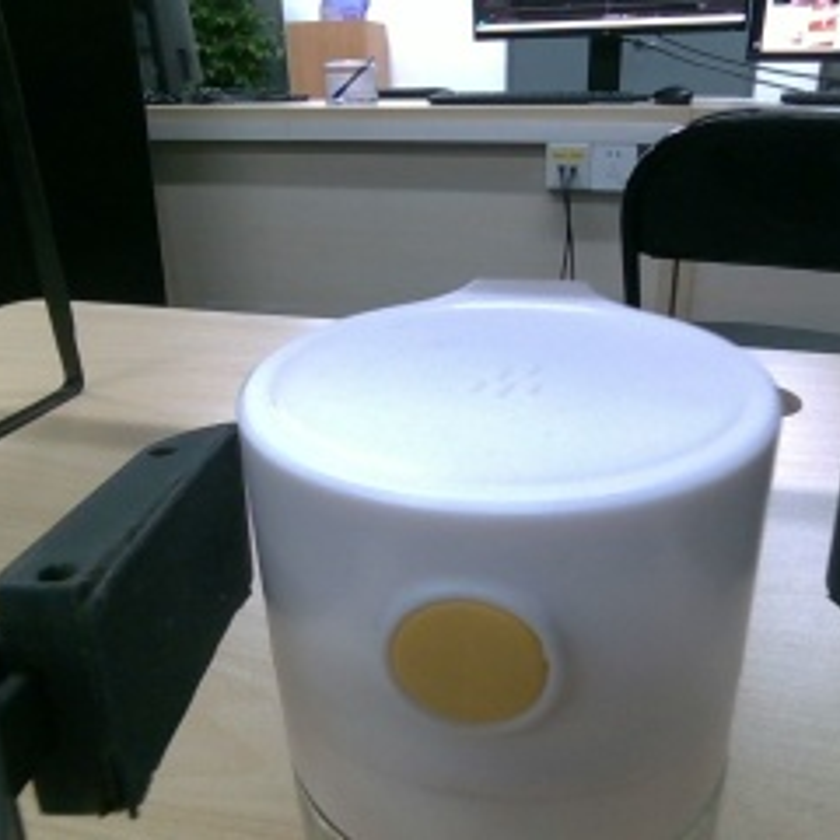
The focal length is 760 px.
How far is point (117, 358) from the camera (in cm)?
48.0
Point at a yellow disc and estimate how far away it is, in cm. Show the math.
Pixel: (470, 663)
Edges: (395, 643), (544, 680)
Apparent size = sqrt((544 - 395)**2 + (680 - 643)**2) = 154 px
True size ~ 1.4 cm
Depth = focal length * true size / apparent size = 760 * 1.4 / 154 = 6.9 cm
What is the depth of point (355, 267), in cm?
162.1
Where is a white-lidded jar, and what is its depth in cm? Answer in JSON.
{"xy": [512, 432], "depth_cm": 7.3}
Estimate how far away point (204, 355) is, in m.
0.48
